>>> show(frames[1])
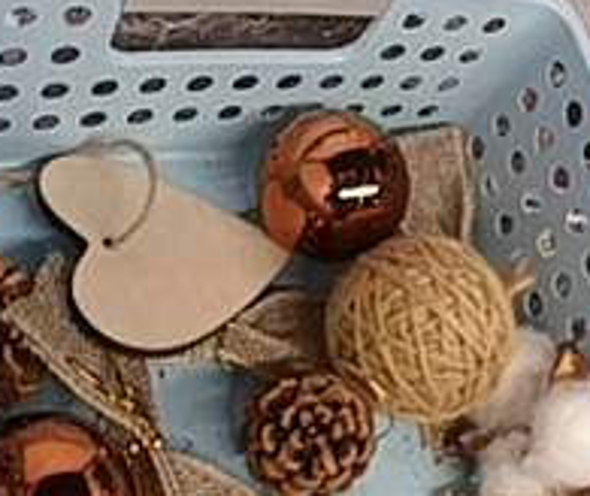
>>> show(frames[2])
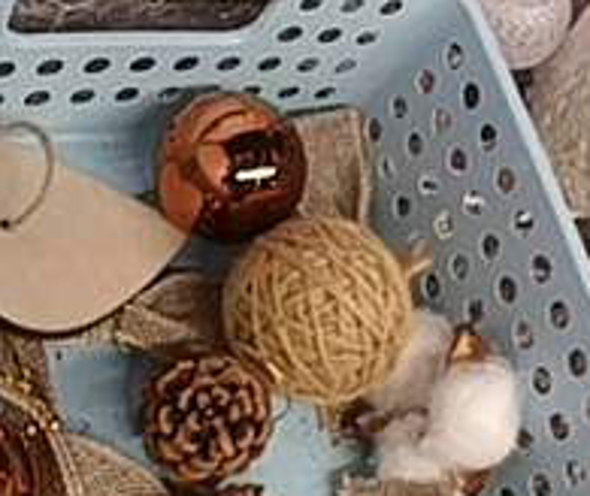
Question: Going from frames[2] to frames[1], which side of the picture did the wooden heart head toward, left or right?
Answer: Right

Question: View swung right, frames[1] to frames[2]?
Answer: Yes

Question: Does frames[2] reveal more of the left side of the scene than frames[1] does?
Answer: No

